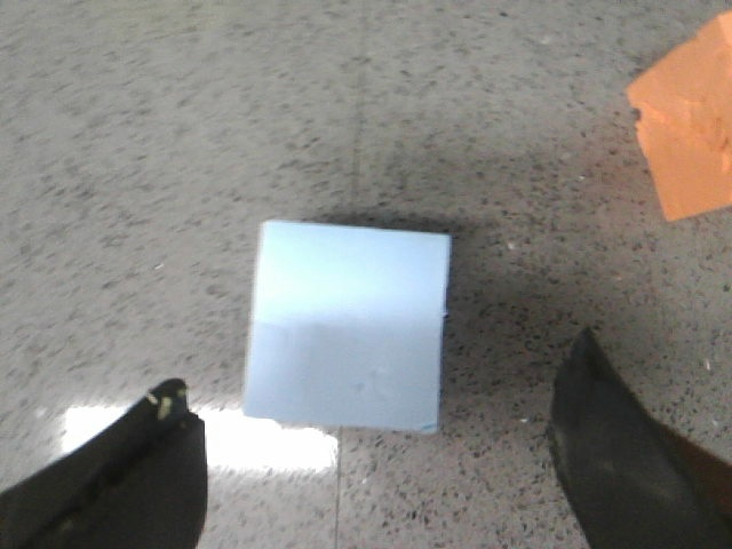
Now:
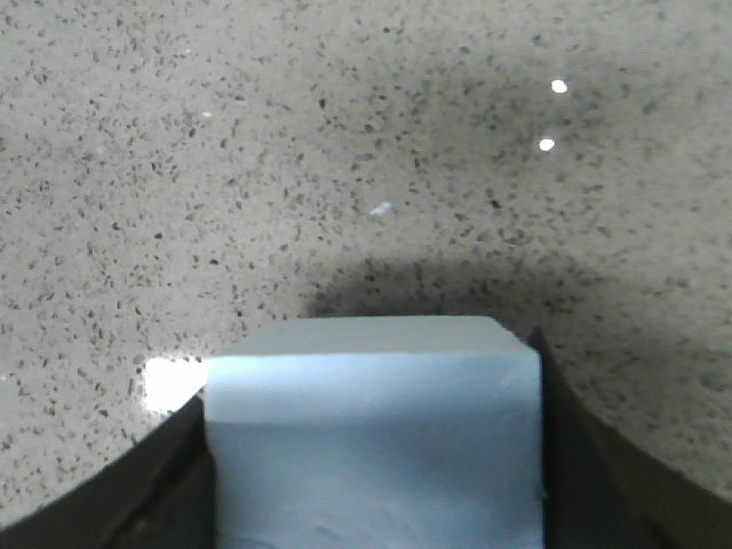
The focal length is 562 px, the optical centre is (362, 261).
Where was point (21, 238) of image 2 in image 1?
out of view
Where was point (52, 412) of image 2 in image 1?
out of view
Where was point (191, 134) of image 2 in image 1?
out of view
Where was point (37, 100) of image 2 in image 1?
out of view
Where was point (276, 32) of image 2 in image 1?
out of view
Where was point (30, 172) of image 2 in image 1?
out of view
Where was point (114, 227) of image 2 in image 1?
out of view
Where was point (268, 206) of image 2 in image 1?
out of view
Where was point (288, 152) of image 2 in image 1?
out of view
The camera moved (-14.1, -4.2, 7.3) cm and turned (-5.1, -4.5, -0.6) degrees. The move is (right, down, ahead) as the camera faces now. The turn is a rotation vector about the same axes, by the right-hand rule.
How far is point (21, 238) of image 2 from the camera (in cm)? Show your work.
Match in image 1: out of view, so can't triangulate
Depth ≈ 17.9 cm
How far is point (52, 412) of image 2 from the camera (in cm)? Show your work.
Match in image 1: out of view, so can't triangulate
Depth ≈ 17.6 cm
